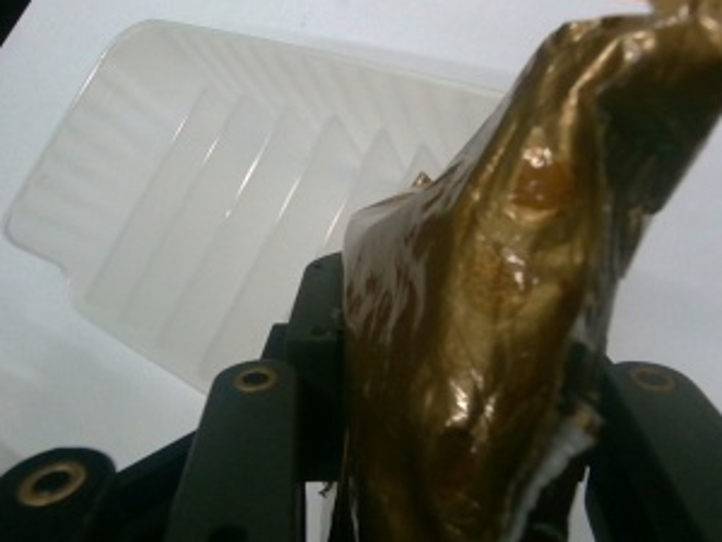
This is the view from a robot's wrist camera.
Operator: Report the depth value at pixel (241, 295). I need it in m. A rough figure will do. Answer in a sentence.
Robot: The distance between the lens and pixel (241, 295) is 0.25 m.
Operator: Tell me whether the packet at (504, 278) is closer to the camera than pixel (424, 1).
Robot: yes
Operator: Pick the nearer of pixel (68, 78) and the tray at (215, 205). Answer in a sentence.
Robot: Between pixel (68, 78) and the tray at (215, 205), the one more in the foreground is the tray at (215, 205).
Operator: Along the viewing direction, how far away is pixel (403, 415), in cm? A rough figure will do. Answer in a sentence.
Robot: Seen from the camera, pixel (403, 415) lies at a depth of 6 cm.
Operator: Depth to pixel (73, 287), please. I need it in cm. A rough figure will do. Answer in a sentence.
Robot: The distance from the camera to pixel (73, 287) is 27 cm.
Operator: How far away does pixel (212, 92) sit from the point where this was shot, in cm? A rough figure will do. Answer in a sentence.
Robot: From the viewpoint of this photo, pixel (212, 92) is 27 cm away.
